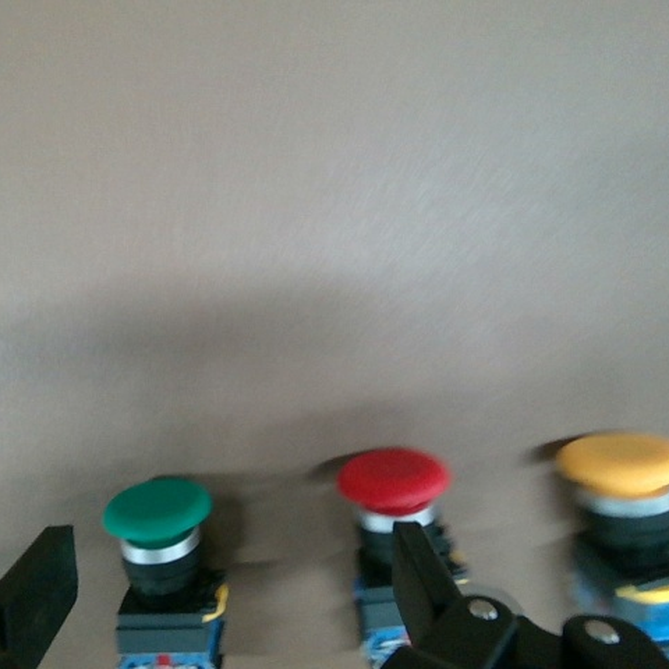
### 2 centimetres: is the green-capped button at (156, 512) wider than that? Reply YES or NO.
YES.

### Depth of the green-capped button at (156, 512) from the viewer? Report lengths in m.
0.190 metres.

